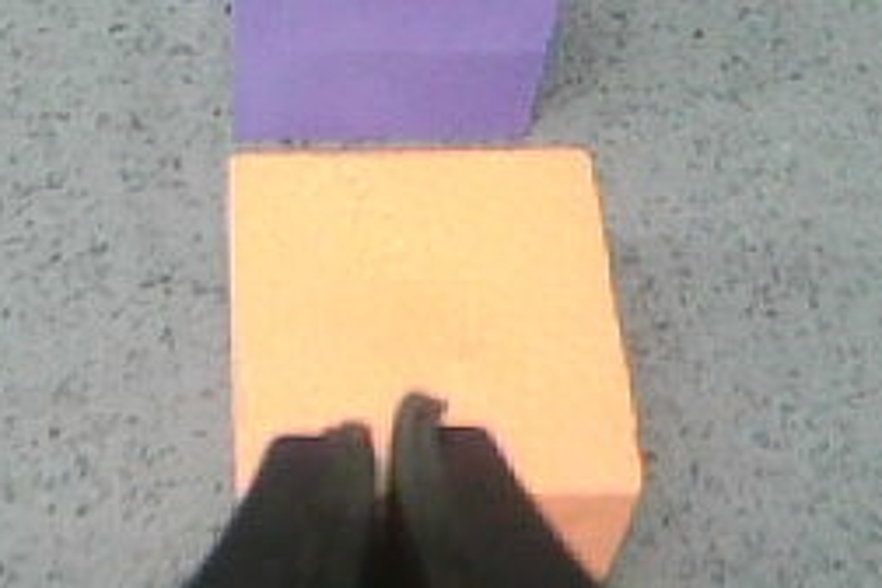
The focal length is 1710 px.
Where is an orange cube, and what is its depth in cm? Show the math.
Pixel: (439, 274)
Opposite edges: (236, 364), (624, 359)
Span in pixels = sqrt((624 - 236)^2 + (364 - 359)^2) = 388 px
Real span ≈ 5.9 cm
Depth = focal length * real span / span in pixels = 1710 * 5.9 / 388 = 26.0 cm
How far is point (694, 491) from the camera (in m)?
0.316
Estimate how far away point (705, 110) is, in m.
0.363
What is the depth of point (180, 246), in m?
0.337
